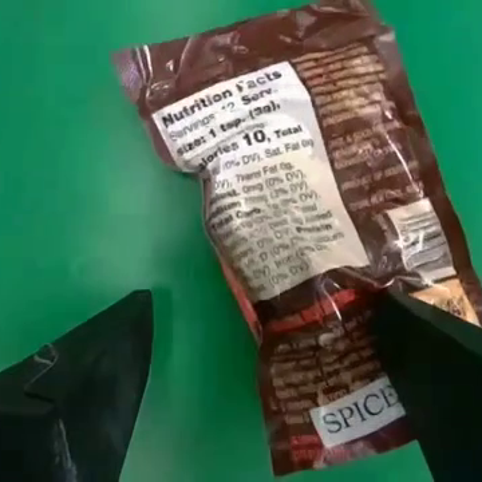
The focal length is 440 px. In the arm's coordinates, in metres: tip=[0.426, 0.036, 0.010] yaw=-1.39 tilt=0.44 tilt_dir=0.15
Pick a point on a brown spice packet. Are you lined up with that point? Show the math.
Brown spice packet: pixel (311, 229)
Where the gripper would land: (276, 311)
Error right in the image: about 0.008 m
Error up in the image: about 0.020 m
Image right, in the arm's axes = (cos(yaw), sin(yaw)) = (cos(-1.39), sin(-1.39)) = (0.180, -0.984)
Image up, in the arm's axes = (-sin(yaw), cos(yaw)) = (0.984, 0.180)
Move = error right * image right + error up * image up = 0.008 * (0.180, -0.984) + 0.020 * (0.984, 0.180) = (0.021, -0.004) m
Goal = tip + move = (0.426, 0.036) + (0.021, -0.004) = (0.447, 0.032) m
Length of the move = sqrt(0.021^2 + (-0.004)^2) = 0.021 m
Lined up (within 0.02 m)? 0.021 >= 0.02, so no
